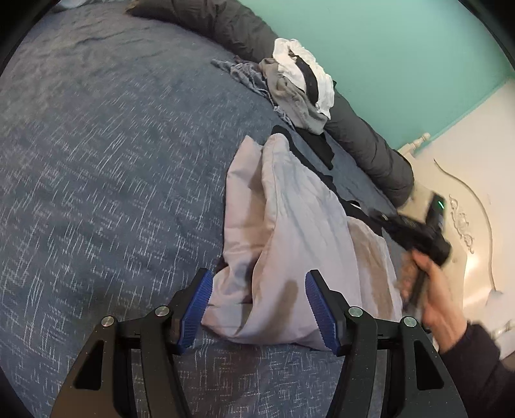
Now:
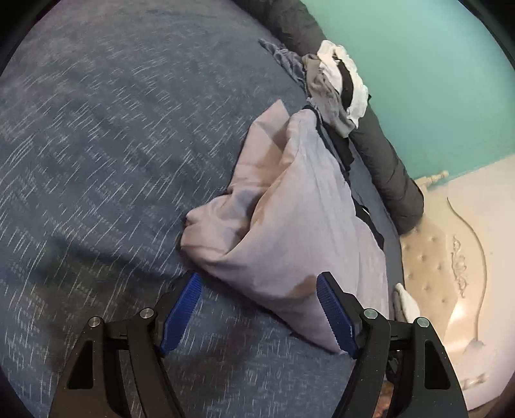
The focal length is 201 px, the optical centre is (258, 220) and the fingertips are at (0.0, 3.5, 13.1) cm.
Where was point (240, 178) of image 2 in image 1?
[231, 243]
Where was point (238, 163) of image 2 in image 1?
[226, 226]
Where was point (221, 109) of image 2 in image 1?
[194, 173]
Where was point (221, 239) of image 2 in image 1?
[232, 316]
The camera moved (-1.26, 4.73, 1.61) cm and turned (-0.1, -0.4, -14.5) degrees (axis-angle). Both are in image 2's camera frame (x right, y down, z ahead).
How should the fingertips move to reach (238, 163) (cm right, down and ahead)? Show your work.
Match in image 1: (226, 226)
Lens distortion: small
With the camera's turn undone = (226, 226) rotated by (0.1, 0.4, 14.5) degrees = (227, 218)
Parallax in y = 218 - 163 = 55 px
Pixels from centre = 218 - 220 = -2 px
Depth = (focal length * move down - pixels from centre * move ahead) / parallax = (201 * 4.73 - (-2) * 1.61) / 55 = (950.73 - (-3.22)) / 55 = 953.95 / 55 = 17.3 cm
Right of the camera = (x - centre x) * depth / focal length = (238 - 258) * 17.3 / 201 = -1.7 cm
Down from the camera = (y - centre y) * depth / focal length = (163 - 220) * 17.3 / 201 = -4.9 cm
From the fingertips = (right, down, depth) - fingertips = (-1.7, -4.9, 17.3) - (0.0, 3.5, 13.1) = (-1.7, -8.4, 4.2) cm
Between the fingers? no
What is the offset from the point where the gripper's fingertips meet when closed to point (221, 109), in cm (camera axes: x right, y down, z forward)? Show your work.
Match in image 1: (194, 173)
Lens distortion: too large to triangulate
Depth: about 17.6 cm
Right of the camera: about -3.7 cm
Down from the camera: about -11.1 cm
From the fingertips = (right, down, depth) - fingertips = (-3.7, -11.1, 17.6) - (0.0, 3.5, 13.1) = (-3.7, -14.6, 4.5) cm
Between the fingers? no
